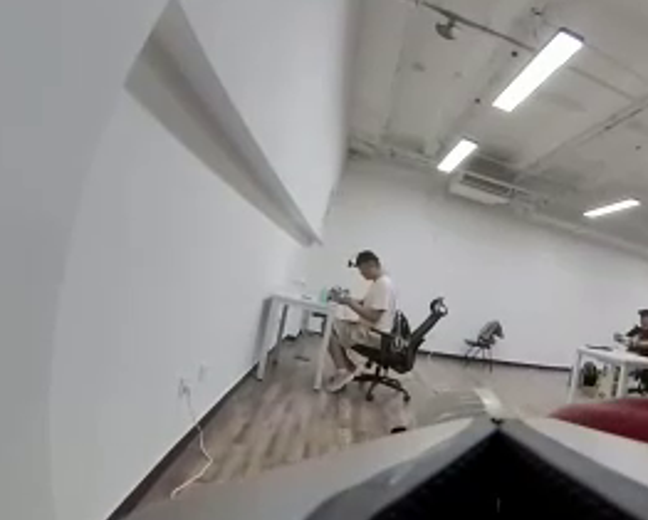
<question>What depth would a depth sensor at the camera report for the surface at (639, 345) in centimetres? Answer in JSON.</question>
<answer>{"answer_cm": 328}</answer>
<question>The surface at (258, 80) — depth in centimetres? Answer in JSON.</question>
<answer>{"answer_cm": 139}</answer>
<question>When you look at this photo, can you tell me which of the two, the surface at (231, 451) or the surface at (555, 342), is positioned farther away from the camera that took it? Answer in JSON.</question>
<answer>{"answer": "surface at (555, 342)"}</answer>
